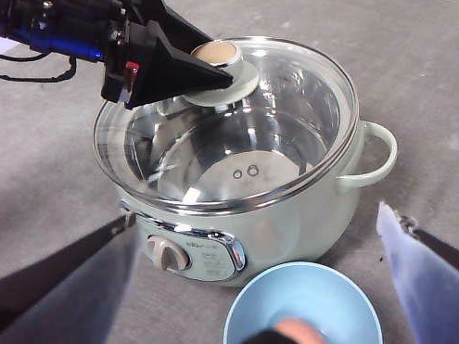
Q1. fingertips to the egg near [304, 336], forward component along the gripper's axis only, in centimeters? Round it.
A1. 14 cm.

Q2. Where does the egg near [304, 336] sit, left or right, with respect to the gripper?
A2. Right.

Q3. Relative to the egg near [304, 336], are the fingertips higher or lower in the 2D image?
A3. Higher.

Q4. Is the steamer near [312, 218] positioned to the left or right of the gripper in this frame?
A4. Right.

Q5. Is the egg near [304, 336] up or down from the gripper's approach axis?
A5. Down.

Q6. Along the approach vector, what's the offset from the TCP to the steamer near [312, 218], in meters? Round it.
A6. 0.18 m.

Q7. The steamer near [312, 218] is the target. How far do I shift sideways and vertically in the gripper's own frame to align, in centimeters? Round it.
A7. Right: 4 cm; down: 11 cm.

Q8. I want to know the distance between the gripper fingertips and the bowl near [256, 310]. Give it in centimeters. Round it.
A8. 26 cm.

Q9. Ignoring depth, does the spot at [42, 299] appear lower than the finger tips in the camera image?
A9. Yes.

